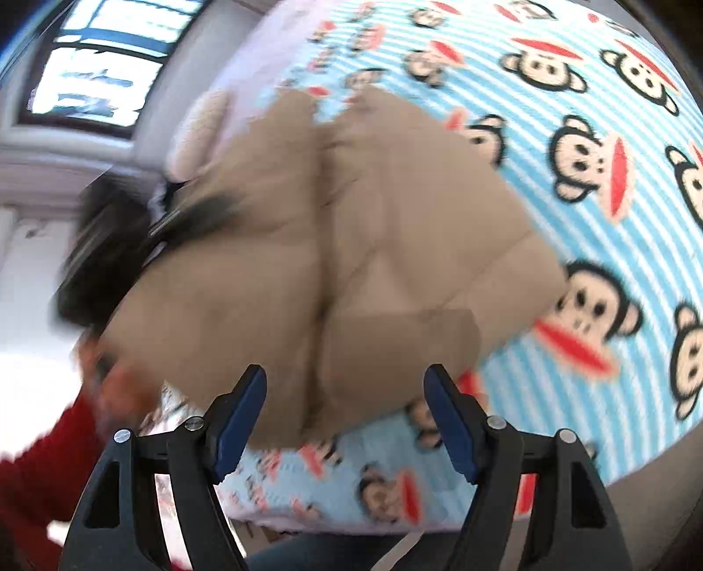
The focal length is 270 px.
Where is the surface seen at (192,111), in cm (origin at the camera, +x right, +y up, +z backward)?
(-47.2, 58.6, -58.4)

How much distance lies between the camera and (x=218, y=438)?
0.069 m

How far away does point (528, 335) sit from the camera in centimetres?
12.8

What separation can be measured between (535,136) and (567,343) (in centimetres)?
15.3

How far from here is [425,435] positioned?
161 millimetres

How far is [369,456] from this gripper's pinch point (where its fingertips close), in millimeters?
103

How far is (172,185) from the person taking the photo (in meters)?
0.849

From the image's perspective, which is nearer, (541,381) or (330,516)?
(541,381)

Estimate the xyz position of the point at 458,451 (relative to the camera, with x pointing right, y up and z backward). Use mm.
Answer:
(37, -49, -72)

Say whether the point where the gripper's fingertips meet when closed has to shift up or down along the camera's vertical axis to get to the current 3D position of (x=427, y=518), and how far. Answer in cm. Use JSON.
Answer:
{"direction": "down", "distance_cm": 13.3}

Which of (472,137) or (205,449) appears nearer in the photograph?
(205,449)

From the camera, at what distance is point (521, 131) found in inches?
5.75

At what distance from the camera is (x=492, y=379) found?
5.47 inches

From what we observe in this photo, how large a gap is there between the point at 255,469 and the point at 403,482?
235 millimetres

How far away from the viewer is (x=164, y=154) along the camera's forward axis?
1.503 meters

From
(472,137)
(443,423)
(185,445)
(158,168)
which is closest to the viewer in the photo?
(185,445)

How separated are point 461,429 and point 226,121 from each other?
0.855 meters

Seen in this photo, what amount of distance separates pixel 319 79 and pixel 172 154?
0.616 meters

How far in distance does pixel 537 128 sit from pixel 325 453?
0.327 meters

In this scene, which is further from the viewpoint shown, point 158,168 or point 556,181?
point 158,168

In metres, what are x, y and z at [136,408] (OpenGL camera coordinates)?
(-0.124, -0.065, -0.116)

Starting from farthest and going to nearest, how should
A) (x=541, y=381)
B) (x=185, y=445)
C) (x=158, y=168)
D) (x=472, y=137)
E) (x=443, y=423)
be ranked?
(x=158, y=168)
(x=472, y=137)
(x=541, y=381)
(x=443, y=423)
(x=185, y=445)

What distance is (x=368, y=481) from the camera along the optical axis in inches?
7.25

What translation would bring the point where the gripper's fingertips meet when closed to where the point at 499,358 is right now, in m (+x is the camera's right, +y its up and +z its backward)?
(0.091, 0.002, -0.010)

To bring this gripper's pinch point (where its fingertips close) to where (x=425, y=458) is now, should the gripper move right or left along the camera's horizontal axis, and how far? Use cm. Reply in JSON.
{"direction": "right", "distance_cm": 5.5}

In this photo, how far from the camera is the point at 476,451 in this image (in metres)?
0.063
